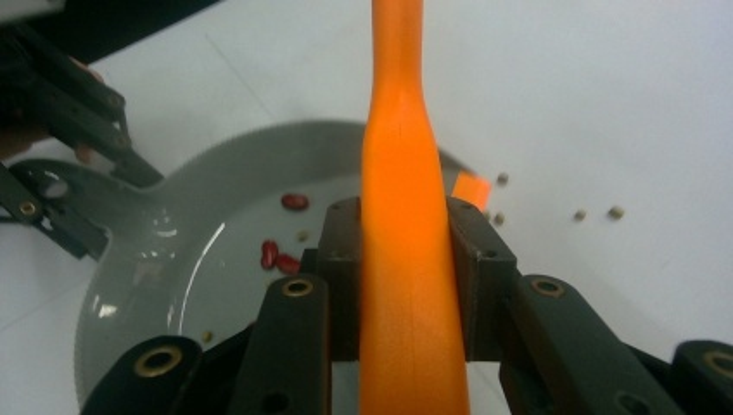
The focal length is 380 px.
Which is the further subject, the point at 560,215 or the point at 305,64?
the point at 305,64

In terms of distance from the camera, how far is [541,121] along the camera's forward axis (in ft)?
0.708

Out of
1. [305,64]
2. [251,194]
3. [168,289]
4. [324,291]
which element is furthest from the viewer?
[305,64]

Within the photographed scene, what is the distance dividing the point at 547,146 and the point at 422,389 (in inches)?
6.94

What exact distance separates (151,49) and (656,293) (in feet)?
1.351

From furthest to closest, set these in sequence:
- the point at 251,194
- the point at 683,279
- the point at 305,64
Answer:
the point at 305,64, the point at 251,194, the point at 683,279

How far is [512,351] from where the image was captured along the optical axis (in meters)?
0.073

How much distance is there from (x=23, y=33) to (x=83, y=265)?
130 mm

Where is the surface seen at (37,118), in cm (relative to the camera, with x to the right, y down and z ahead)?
(-18.0, -5.0, 20.5)

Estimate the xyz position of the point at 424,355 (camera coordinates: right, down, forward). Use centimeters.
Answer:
(1.2, 2.9, 7.4)

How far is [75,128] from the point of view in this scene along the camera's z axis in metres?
0.203

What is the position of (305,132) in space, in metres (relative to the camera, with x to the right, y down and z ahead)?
(-0.034, -0.043, 0.213)

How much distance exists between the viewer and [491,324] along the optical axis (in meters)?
0.078

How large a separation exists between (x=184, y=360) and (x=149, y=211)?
163 mm

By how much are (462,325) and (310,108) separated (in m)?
0.217

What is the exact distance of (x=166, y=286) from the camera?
0.193 m

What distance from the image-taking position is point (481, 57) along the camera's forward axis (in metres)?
0.257

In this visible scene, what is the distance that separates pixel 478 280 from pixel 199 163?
172 mm

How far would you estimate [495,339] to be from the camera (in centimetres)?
7.8

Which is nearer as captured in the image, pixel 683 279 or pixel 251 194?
pixel 683 279

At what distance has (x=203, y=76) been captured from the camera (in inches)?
12.09

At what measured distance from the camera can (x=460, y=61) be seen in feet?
0.849

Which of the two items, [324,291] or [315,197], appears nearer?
[324,291]
